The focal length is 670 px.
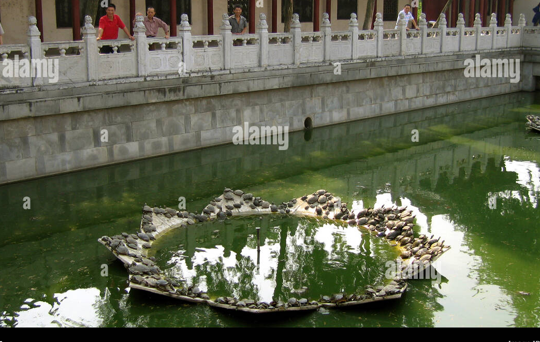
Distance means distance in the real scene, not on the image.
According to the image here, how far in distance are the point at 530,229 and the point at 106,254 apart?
6289mm

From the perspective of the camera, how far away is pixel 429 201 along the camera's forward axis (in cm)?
1156

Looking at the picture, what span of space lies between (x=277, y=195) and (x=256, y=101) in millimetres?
3705

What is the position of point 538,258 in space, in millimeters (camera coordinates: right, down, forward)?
(3576, 1173, 8971)

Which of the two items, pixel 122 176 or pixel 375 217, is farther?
pixel 122 176

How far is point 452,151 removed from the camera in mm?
15401

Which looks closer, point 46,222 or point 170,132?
point 46,222

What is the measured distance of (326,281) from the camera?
8.10 meters

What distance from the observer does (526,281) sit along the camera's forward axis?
8.21 meters

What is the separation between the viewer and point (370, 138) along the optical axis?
52.5 ft

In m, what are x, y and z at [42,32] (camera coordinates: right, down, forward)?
(-5.53, -3.37, 16.07)

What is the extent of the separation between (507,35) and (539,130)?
19.1 ft

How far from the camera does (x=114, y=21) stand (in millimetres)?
12921

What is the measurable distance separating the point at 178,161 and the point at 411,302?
6.66 m

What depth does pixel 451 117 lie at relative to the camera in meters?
18.8

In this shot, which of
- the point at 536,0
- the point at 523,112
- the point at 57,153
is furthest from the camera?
the point at 536,0

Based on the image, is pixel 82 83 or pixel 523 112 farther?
pixel 523 112

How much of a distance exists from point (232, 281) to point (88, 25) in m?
5.83

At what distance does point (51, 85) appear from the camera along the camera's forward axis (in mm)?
11138

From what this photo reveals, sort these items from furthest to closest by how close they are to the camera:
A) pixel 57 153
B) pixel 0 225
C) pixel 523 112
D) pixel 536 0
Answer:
pixel 536 0 → pixel 523 112 → pixel 57 153 → pixel 0 225

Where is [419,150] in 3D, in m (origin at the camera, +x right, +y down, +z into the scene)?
(3.40, -0.46, 15.27)

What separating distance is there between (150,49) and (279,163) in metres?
3.47

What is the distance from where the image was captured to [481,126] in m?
17.9
